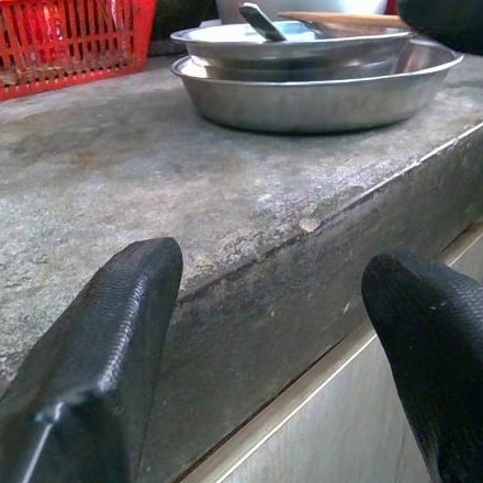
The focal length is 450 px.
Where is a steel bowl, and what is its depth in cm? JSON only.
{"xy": [318, 104], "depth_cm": 23.0}
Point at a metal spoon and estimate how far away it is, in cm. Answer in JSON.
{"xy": [253, 13], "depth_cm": 21.2}
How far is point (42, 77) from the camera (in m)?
0.41
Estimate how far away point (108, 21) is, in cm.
42.8
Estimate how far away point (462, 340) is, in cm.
6.6
